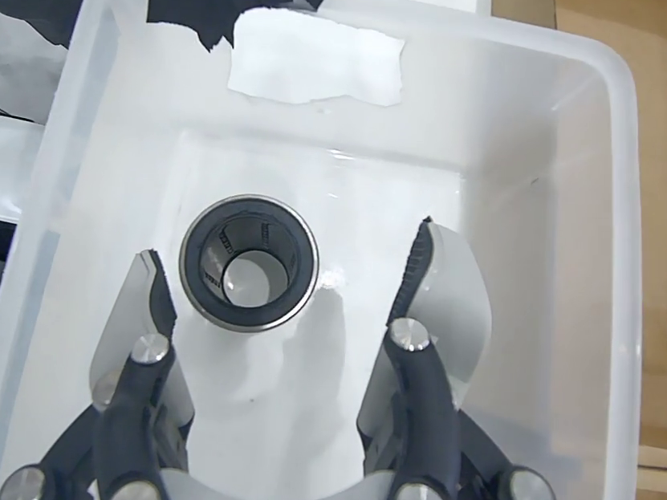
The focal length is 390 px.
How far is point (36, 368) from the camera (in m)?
0.120
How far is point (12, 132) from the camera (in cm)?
45.8
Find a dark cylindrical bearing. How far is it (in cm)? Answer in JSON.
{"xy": [238, 280], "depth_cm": 20.9}
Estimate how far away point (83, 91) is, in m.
0.123
